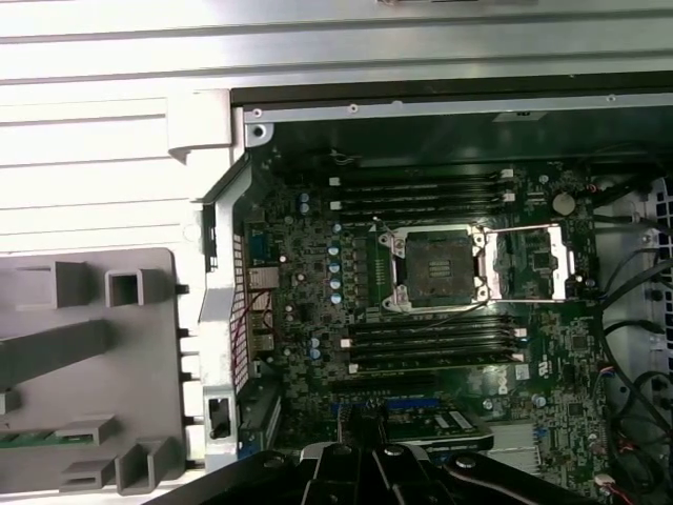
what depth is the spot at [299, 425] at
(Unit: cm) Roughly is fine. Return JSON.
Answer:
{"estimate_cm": 36}
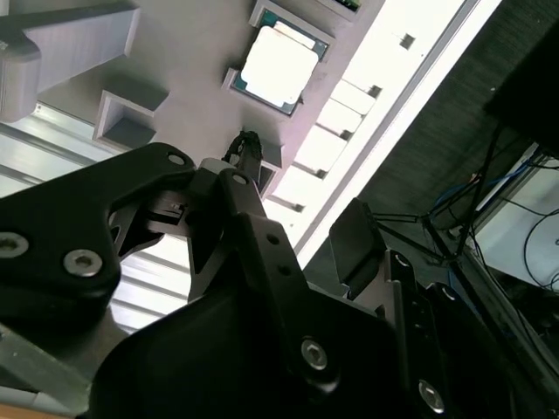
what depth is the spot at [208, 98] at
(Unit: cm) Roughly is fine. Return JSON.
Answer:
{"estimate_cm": 26}
